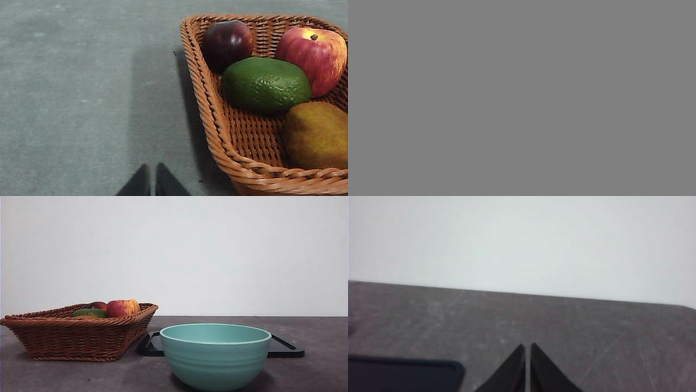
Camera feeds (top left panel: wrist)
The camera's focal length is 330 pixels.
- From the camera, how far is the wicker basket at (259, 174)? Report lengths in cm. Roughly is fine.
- 22 centimeters, roughly.
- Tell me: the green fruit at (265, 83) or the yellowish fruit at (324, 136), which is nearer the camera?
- Going with the yellowish fruit.
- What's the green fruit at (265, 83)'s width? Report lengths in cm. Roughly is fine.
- It measures about 6 centimeters.
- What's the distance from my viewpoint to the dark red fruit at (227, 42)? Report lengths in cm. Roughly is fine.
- Around 38 centimeters.
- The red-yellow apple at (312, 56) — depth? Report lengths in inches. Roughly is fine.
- Maybe 13 inches.
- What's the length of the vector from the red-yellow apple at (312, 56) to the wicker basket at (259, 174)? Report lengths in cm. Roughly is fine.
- ~18 centimeters
